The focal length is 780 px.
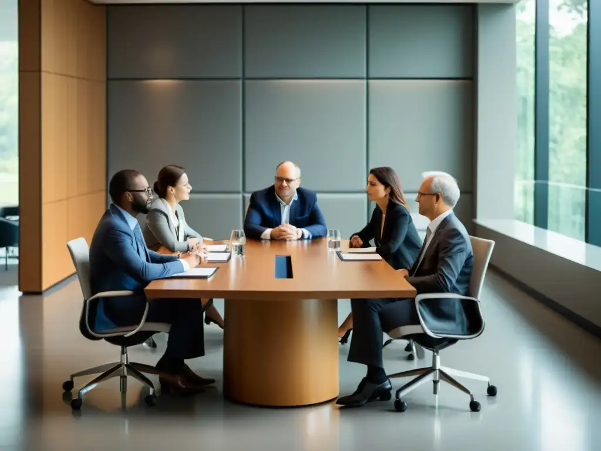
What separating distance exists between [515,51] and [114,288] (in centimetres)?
632

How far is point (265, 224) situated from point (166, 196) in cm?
94

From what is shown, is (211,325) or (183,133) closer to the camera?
(211,325)

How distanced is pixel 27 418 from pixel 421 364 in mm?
2338

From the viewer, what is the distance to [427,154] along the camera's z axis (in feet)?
29.1

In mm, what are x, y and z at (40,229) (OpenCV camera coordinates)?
(-2329, 34, 6980)

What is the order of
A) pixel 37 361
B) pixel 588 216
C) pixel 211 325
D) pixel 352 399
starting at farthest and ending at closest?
pixel 588 216
pixel 211 325
pixel 37 361
pixel 352 399

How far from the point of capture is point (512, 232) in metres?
8.00

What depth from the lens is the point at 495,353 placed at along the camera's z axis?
16.7 feet

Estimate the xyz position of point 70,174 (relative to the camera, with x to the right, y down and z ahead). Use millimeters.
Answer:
(-2275, -503, 7723)

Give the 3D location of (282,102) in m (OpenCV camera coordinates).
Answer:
(-0.20, -1.39, 8.81)

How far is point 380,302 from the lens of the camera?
4273 mm

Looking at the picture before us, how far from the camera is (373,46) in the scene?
8.71m

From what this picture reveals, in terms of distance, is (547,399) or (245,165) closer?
(547,399)

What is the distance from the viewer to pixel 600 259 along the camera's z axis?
6.01 m

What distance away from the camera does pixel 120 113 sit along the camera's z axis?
28.8 ft

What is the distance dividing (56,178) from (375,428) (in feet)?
15.4

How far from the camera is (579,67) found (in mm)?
8148

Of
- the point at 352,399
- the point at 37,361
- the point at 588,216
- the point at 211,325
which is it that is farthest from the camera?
the point at 588,216

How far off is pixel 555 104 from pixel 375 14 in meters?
2.37

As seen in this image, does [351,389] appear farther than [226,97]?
No

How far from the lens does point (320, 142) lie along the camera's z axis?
8.86 m

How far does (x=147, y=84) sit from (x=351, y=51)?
7.63 feet
